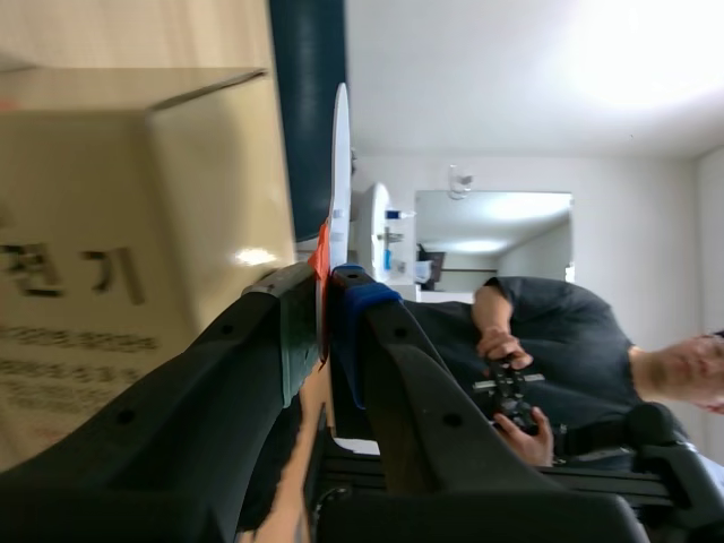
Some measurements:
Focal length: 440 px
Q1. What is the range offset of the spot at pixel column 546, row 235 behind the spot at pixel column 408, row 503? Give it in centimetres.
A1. 272

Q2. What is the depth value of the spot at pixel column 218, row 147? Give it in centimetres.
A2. 16

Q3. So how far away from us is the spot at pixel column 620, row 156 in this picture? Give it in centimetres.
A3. 248

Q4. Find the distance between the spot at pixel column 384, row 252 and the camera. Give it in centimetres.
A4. 253

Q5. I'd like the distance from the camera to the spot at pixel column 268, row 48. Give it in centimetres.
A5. 50

